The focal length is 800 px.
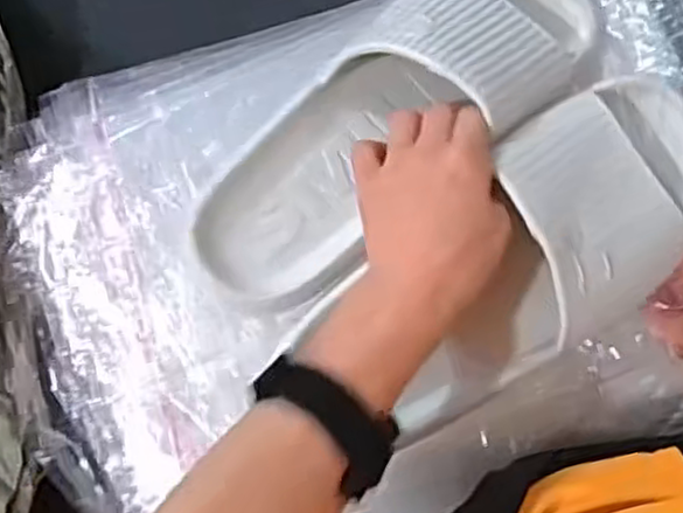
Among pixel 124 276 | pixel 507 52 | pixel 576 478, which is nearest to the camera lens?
pixel 576 478

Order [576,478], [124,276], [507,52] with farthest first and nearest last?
[124,276]
[507,52]
[576,478]

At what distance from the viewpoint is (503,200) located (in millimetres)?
398

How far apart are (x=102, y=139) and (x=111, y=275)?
8.2cm

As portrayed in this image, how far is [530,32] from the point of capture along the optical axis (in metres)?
0.455

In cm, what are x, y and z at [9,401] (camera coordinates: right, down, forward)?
(-19.4, 8.3, 50.3)

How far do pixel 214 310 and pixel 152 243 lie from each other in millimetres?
55

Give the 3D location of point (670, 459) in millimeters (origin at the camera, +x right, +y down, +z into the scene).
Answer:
(162, 99, 397)

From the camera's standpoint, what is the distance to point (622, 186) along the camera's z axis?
0.433 meters

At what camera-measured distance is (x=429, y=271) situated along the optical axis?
1.215ft

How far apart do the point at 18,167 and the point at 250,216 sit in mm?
153

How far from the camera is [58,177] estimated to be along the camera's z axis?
49.9cm

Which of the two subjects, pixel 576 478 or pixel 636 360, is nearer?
pixel 576 478

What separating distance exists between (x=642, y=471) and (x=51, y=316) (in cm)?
34.4

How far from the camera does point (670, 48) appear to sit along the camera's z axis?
473mm

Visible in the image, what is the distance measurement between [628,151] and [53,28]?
14.87 inches

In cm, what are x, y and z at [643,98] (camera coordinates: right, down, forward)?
(17.9, -9.3, 45.4)

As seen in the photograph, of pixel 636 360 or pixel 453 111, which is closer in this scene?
pixel 453 111

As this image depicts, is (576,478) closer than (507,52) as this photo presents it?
Yes

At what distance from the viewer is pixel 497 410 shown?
1.579 feet

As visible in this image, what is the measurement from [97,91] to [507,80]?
0.251m

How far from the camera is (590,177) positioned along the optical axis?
436mm

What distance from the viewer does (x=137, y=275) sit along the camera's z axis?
500 millimetres
